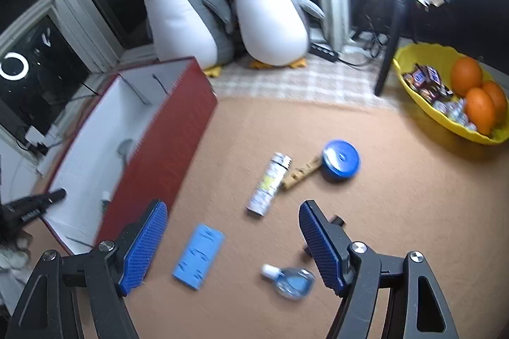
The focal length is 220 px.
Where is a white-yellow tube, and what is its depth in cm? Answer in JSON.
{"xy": [268, 182], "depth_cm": 25.6}
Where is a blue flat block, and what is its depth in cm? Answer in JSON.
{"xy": [198, 256], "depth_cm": 23.2}
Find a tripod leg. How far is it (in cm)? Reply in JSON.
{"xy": [389, 56], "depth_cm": 23.8}
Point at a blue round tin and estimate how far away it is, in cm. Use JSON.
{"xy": [341, 160], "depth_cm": 23.4}
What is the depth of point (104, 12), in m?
0.522
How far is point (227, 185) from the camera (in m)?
0.282
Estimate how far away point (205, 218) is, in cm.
26.4
